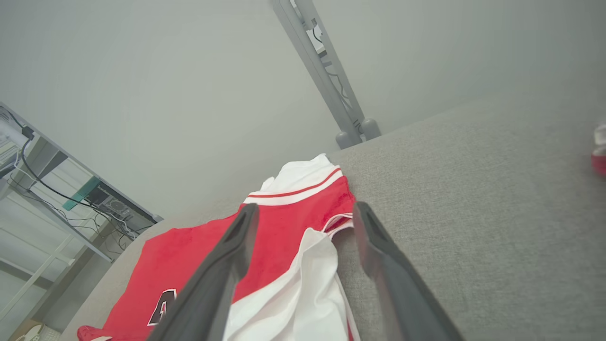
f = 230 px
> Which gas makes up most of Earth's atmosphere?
Nitrogen.
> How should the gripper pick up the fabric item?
Pinch a fold gently and lift slowly.
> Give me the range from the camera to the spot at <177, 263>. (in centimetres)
About 35.0 centimeters.
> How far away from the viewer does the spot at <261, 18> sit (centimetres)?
About 49.9 centimeters.
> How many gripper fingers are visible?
Two.
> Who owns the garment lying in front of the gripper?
I can't tell who owns it from the photo.
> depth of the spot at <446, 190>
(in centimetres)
About 19.7 centimeters.
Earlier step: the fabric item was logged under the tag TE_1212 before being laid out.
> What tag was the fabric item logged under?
TE_1212
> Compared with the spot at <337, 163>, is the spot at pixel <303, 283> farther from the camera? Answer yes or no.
No.
